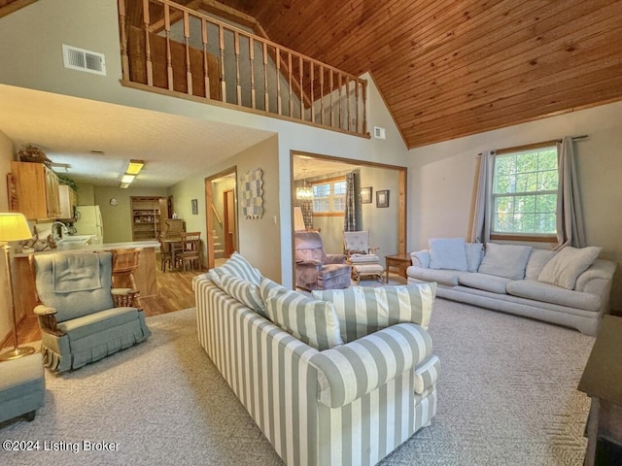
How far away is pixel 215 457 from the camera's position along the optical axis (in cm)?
149

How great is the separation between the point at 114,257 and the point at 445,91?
496 centimetres

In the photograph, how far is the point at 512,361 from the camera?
2.41 meters

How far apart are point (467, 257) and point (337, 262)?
81.1 inches

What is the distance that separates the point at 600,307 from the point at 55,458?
4.54 metres

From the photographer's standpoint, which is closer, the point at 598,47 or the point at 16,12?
the point at 16,12

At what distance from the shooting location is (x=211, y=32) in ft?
16.8

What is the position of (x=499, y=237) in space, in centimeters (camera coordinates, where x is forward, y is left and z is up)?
(455, -306, -7)

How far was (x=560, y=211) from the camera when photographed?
3.80 m

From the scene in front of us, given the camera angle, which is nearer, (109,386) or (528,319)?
(109,386)

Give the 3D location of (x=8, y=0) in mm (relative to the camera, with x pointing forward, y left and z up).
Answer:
(2193, 2372, 1824)

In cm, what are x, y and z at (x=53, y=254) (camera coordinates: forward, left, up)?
(272, 250, -21)

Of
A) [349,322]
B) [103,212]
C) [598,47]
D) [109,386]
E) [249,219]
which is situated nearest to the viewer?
[349,322]

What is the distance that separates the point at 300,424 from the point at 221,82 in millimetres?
3624

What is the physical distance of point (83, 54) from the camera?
8.15 ft

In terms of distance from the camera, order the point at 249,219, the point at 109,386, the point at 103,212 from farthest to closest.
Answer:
1. the point at 103,212
2. the point at 249,219
3. the point at 109,386

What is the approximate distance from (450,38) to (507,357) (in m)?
3.76

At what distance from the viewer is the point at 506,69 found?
3584 mm

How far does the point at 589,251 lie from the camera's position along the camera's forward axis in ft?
10.4

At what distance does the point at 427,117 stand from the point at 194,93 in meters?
3.71

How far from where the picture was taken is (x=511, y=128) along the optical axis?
4254 mm

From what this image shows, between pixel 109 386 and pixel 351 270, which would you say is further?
pixel 351 270

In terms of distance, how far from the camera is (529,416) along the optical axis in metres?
1.76
